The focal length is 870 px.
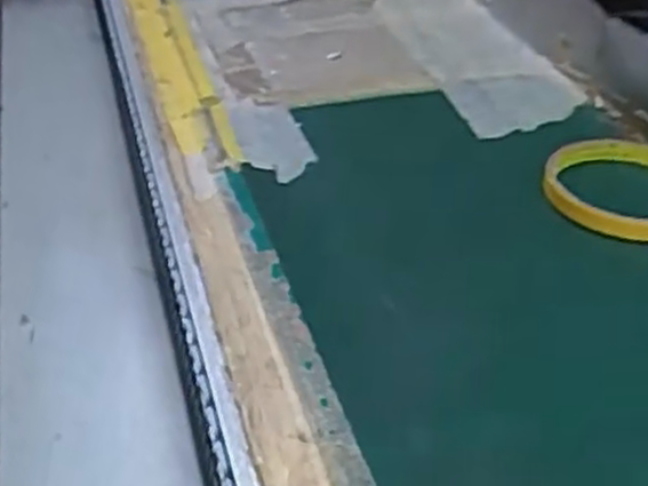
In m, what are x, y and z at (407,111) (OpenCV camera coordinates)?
(0.053, -0.086, 0.579)

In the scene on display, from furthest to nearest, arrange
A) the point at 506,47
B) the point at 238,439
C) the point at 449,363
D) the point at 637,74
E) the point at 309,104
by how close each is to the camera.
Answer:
1. the point at 506,47
2. the point at 309,104
3. the point at 637,74
4. the point at 449,363
5. the point at 238,439

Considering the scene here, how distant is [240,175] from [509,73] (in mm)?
221

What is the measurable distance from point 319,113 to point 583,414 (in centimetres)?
24.7

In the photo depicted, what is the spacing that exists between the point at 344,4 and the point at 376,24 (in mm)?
55

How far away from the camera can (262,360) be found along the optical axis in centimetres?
37.2

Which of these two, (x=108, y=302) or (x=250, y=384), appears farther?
(x=108, y=302)

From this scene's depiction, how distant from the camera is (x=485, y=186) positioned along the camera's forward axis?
19.80 inches

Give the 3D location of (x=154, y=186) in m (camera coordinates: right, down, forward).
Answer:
(-0.101, -0.033, 0.511)

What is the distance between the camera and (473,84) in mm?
605

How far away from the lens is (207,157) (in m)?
0.509

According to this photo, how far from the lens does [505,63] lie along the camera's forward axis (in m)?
0.624

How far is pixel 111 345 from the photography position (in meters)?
0.556

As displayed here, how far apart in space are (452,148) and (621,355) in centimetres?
16.8

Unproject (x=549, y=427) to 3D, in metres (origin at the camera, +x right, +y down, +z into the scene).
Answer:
(0.106, 0.088, 0.432)

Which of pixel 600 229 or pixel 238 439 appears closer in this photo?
pixel 238 439

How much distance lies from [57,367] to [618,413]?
0.335 m

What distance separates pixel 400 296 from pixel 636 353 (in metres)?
0.110

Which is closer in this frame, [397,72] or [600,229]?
[600,229]

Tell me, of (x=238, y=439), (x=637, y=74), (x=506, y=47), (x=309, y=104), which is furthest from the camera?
(x=506, y=47)

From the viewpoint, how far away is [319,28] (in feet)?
2.252

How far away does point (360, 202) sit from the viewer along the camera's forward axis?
1.567ft

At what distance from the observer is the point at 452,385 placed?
0.439 m
